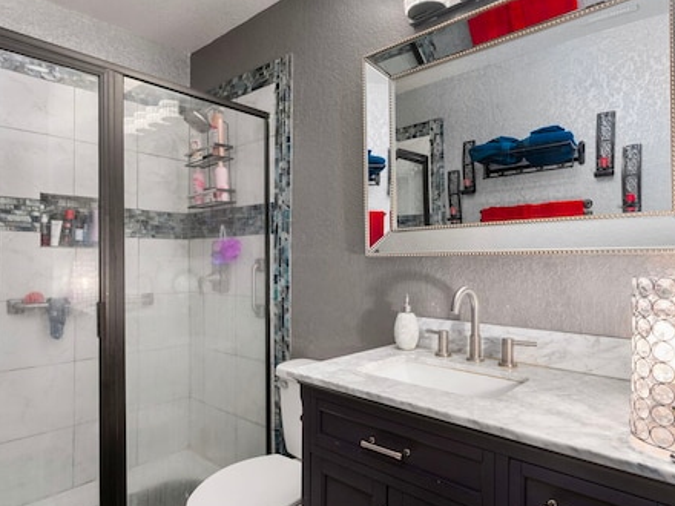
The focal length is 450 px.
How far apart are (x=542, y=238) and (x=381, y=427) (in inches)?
29.1

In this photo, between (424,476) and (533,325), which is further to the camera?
(533,325)

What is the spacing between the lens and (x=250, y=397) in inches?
86.9

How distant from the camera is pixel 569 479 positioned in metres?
0.82

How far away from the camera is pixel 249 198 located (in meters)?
2.23

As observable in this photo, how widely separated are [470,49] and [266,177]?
1.12 metres

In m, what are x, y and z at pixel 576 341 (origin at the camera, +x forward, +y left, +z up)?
(1.31, -0.68, -0.25)

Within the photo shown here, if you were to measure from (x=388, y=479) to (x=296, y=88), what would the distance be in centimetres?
171

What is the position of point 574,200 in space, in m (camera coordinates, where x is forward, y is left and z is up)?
(1.33, -0.68, 0.15)

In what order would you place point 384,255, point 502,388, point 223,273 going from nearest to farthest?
1. point 502,388
2. point 384,255
3. point 223,273

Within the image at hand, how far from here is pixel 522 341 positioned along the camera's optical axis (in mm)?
1388

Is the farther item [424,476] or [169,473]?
[169,473]

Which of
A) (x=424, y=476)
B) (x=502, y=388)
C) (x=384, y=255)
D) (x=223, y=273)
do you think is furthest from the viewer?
(x=223, y=273)

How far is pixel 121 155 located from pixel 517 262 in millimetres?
1506

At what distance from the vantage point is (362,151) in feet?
6.06

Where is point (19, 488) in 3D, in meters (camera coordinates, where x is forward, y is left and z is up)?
(1.61, 1.16, -0.86)

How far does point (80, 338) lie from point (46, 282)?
0.78 feet

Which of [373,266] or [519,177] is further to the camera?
[373,266]

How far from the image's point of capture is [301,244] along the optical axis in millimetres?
2094

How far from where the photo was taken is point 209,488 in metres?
1.49

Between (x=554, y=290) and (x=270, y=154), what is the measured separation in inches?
57.7

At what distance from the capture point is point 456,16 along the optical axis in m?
1.62

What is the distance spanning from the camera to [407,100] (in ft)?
5.62
